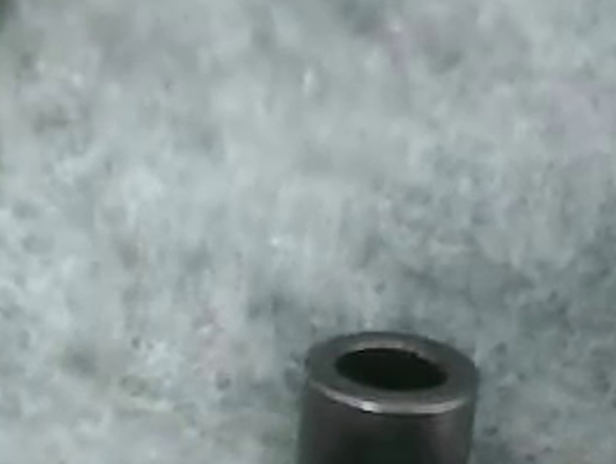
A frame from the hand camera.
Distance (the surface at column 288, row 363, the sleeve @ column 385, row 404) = 0.025 m
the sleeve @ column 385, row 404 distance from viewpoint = 0.103 m
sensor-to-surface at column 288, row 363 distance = 0.126 m
